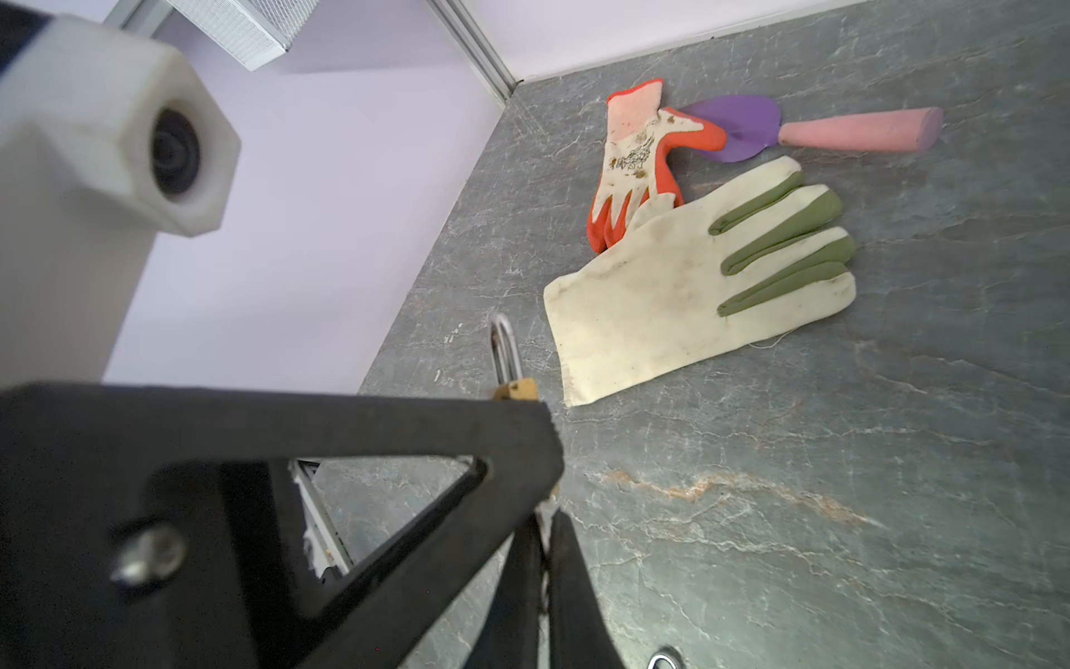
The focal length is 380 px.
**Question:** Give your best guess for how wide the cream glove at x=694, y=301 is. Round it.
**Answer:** 6 in

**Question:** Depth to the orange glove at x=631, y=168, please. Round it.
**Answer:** 16 in

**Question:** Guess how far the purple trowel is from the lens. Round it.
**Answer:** 14 in

